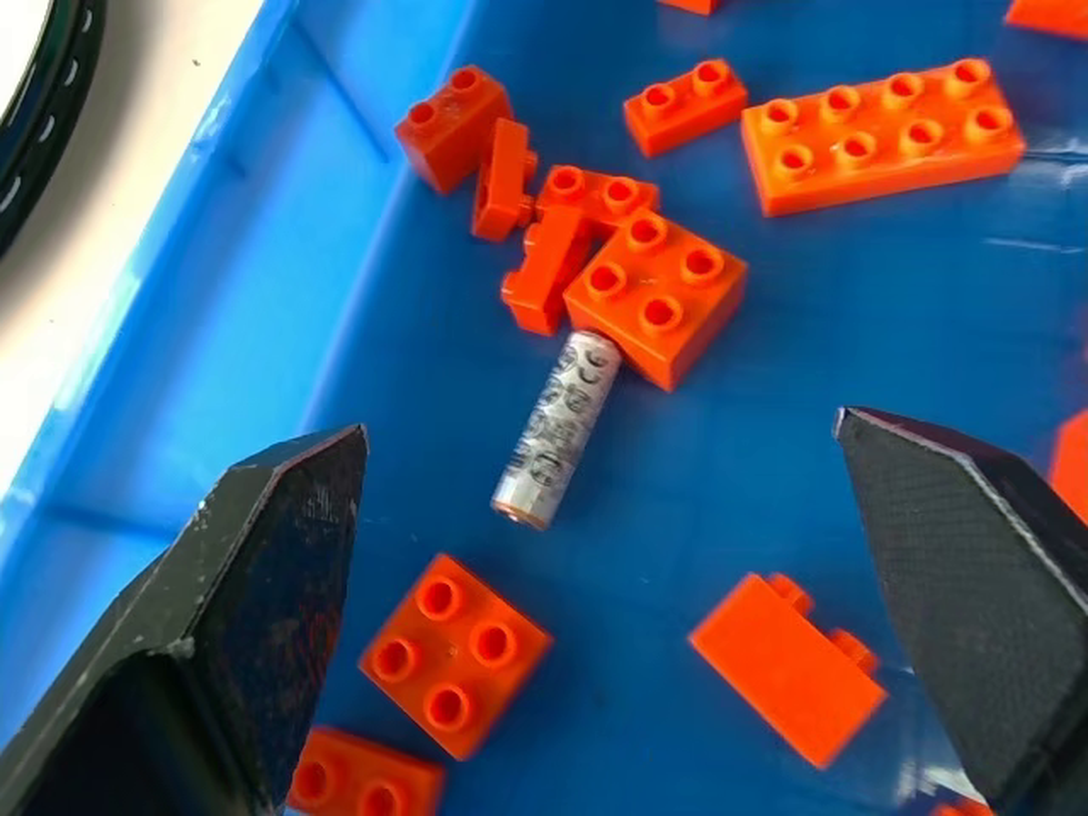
If you rotated this photo by 180 degrees, would the battery at pixel column 553, row 441 be the higher of the two, compared with the orange brick at pixel column 908, row 131?
yes

After applying np.flipud to the image, which would appear higher, the battery at pixel column 553, row 441 or the orange brick at pixel column 908, row 131?
the battery

If you cropped inward from the left edge of this photo, which would be cut off first, the battery at pixel column 553, row 441 or the orange brick at pixel column 908, row 131?
the battery

If the robot visits the orange brick at pixel column 908, row 131 first and then the battery at pixel column 553, row 441, which way does it travel between them, left or right?
left

